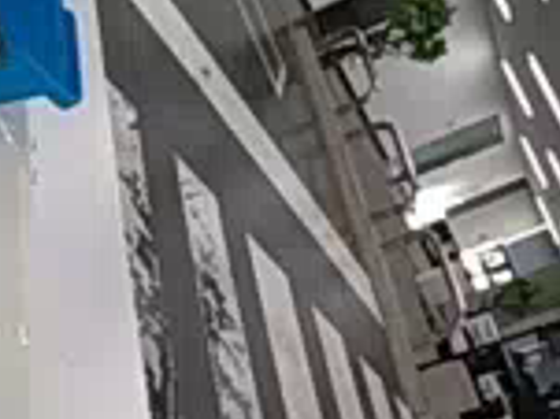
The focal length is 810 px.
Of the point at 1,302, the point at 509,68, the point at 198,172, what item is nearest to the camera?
the point at 1,302

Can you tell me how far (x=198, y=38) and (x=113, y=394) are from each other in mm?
4466

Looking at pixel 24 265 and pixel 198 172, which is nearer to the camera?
pixel 24 265

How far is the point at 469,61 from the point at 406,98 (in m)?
0.76

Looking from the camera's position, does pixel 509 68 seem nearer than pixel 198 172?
No

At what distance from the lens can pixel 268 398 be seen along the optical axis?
3406 millimetres

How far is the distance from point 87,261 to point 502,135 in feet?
27.51

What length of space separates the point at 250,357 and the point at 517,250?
19.435 feet

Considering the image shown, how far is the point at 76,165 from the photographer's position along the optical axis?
2.404 feet

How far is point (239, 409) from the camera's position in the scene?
3.01m

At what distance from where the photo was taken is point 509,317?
864.8cm

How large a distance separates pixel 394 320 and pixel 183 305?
178.53 inches

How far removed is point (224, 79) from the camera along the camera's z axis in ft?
16.88

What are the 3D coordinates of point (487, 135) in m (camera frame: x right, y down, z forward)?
(2.228, -0.783, 8.683)

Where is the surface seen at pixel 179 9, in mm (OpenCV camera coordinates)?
(-574, -1147, 4762)

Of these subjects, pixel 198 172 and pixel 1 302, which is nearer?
pixel 1 302

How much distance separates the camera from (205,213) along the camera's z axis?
366.0 cm

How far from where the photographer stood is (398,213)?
8.71 m

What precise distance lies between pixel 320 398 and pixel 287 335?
416 mm

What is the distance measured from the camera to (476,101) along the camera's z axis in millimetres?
8685

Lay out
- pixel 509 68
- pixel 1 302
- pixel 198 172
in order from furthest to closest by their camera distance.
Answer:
pixel 509 68, pixel 198 172, pixel 1 302

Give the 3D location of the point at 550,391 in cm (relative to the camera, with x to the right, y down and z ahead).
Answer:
(343.1, 230.8, 997.8)

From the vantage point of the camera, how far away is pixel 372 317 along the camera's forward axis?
22.515 ft
